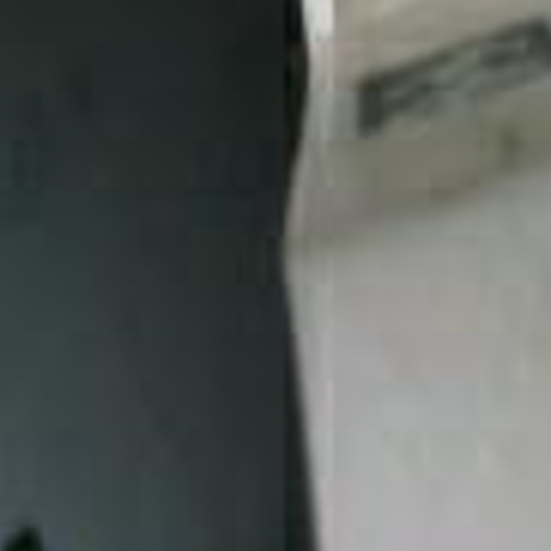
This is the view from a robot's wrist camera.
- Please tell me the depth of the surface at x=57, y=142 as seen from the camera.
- 6.4 inches
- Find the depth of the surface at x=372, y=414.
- 2.3 inches
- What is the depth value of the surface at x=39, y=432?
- 6.9 inches
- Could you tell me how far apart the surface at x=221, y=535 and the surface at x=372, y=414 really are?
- 4.8 inches
